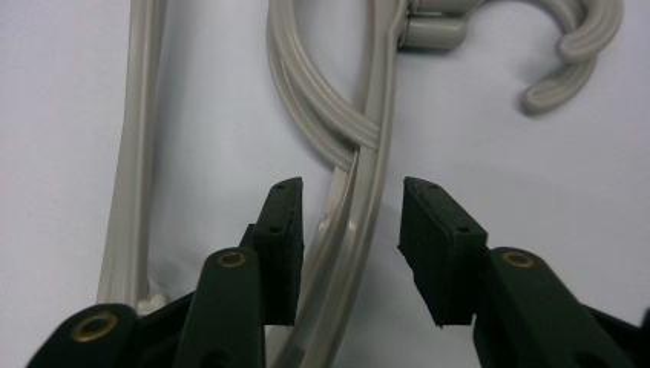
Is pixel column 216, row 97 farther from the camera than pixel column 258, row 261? yes
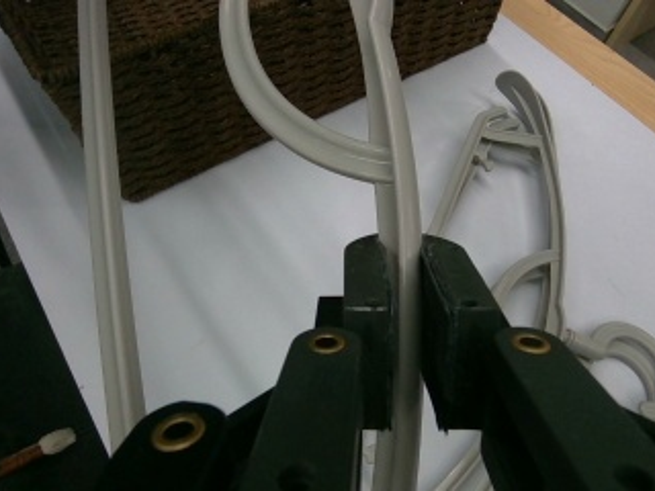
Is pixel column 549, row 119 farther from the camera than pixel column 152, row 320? yes
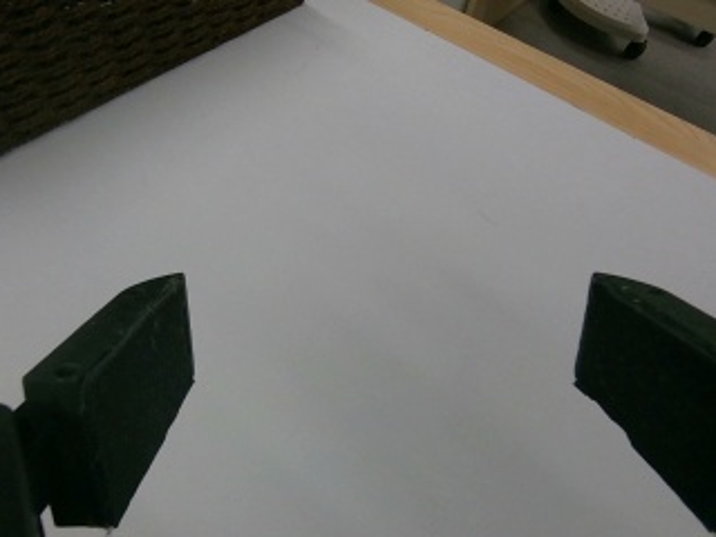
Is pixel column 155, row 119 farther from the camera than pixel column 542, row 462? yes
